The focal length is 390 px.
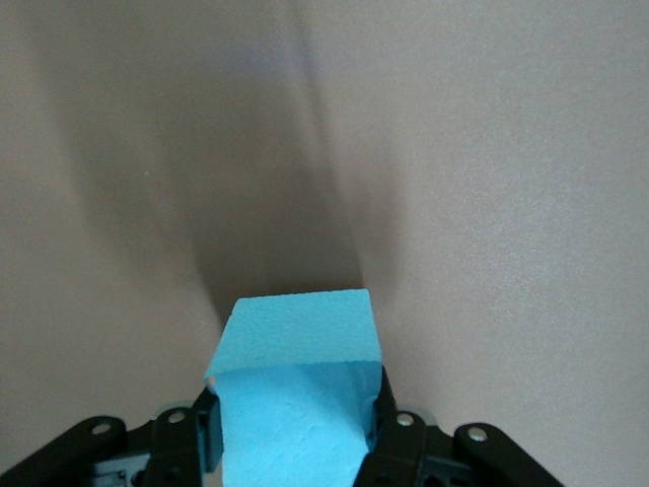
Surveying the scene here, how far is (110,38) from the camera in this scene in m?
0.160

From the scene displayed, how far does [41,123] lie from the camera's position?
0.177 m

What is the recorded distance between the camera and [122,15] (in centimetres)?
15.6

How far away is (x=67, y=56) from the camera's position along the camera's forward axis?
0.165 metres

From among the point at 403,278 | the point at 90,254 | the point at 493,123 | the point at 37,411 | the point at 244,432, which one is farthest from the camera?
the point at 37,411

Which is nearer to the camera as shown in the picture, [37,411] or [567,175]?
[567,175]

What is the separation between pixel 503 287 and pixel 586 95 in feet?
0.262

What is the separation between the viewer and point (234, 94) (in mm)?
160

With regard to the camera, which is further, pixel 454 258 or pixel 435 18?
pixel 454 258

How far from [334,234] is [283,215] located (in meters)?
0.024

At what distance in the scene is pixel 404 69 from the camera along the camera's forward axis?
5.80 inches

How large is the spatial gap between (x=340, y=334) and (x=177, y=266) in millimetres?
96

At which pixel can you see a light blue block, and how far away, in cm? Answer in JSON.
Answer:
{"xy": [296, 401], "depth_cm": 12.5}

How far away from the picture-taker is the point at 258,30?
0.150m

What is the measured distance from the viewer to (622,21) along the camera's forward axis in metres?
0.133

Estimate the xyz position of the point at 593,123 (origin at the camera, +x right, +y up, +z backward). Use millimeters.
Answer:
(98, 46, -144)

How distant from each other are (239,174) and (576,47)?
135 mm

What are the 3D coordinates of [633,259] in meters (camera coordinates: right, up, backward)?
(0.124, -0.005, -0.158)
